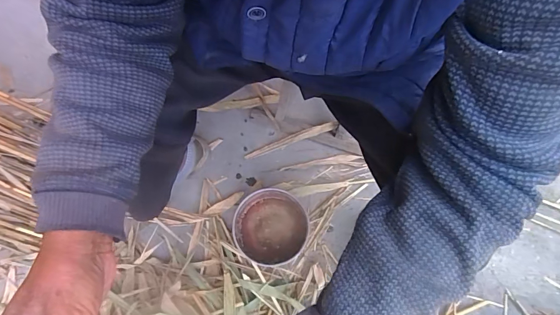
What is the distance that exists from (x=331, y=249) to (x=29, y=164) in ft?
2.119

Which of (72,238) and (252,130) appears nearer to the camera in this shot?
(72,238)

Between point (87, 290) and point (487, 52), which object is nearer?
point (487, 52)

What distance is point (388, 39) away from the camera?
0.828 feet

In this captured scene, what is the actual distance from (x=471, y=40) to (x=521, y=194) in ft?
0.399

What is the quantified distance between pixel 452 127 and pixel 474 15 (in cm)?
8.5

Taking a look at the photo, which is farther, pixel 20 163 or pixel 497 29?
pixel 20 163

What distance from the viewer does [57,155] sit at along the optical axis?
0.987ft

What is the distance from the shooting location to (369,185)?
0.858 meters

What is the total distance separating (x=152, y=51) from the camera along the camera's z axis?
35.5cm

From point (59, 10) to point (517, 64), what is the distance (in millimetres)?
365

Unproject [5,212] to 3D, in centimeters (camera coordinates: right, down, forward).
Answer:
(-52.5, 10.4, 67.7)

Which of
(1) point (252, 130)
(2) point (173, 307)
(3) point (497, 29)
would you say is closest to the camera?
(3) point (497, 29)

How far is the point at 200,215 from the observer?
2.626 feet

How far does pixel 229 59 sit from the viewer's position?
0.468 m

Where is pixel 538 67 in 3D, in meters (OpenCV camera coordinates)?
(0.152, -0.053, 0.209)

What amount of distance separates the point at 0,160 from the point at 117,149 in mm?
503

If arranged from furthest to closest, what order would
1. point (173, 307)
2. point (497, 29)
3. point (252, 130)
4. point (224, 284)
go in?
point (252, 130), point (224, 284), point (173, 307), point (497, 29)

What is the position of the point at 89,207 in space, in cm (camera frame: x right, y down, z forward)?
(-15.9, 4.2, 29.5)

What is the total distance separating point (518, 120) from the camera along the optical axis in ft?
0.798

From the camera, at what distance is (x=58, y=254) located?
0.266 meters

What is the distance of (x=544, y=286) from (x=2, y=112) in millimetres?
1180

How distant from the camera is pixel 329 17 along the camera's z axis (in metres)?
0.254
